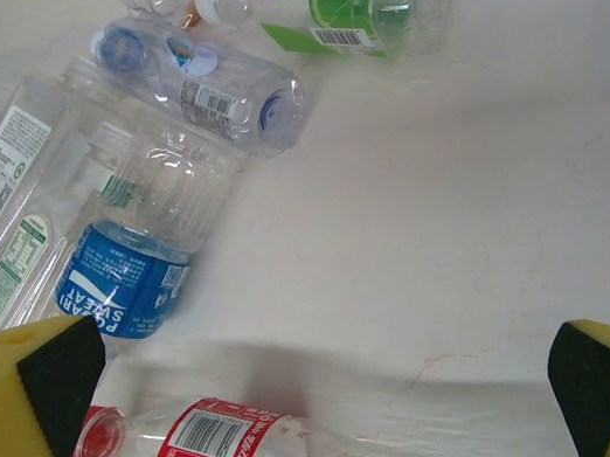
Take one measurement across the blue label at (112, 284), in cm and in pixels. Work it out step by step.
True span ≈ 6.1 cm
Opposite edges: (67, 266), (171, 309)
Span in the image = √((171 - 67)² + (309 - 266)²) = 113 px
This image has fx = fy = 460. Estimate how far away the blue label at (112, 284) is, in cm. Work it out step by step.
Depth = focal length · true span / span in the image = 460 · 6.1 / 113 = 24.8 cm
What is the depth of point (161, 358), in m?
0.28
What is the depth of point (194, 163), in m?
0.29
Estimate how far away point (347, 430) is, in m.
0.23
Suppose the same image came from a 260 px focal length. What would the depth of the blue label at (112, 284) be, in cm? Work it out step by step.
Depth = focal length · true span / span in the image = 260 · 6.1 / 113 = 14.0 cm
